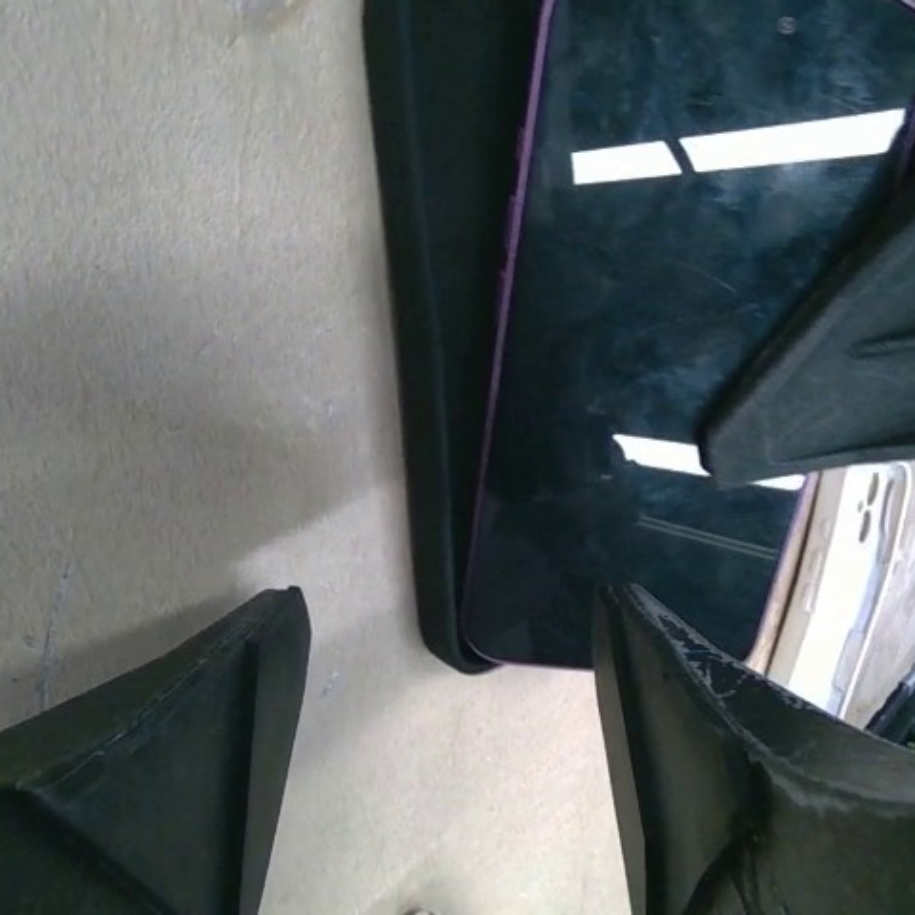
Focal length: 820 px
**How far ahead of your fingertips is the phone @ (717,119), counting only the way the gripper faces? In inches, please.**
Approximately 2.4 inches

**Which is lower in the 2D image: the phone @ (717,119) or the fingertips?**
The fingertips

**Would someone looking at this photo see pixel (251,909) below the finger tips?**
Yes

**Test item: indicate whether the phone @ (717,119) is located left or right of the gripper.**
Right

